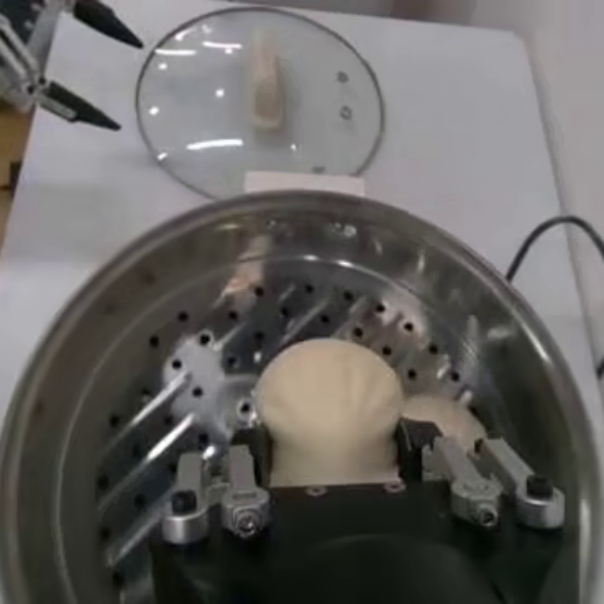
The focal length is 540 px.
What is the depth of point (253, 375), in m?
0.35
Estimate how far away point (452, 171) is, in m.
0.62
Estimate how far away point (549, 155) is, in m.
0.64
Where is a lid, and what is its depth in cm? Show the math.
Pixel: (258, 91)
Edge pixels: (137, 119), (375, 75)
Span in the image = √((375 − 137)² + (119 − 75)²) = 242 px
Physical span ≈ 28.0 cm
Depth = focal length × physical span / span in the image = 540 × 28.0 / 242 = 62.5 cm
